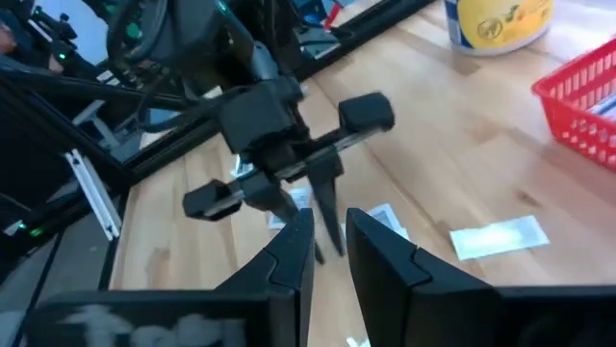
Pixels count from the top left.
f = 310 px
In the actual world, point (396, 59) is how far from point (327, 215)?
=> 12.1 inches.
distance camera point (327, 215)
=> 9.7 inches.
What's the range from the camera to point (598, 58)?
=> 9.6 inches.
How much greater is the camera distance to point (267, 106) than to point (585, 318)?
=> 6.6 inches.
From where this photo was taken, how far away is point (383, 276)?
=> 3.1 inches.
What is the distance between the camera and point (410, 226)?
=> 10.8 inches.
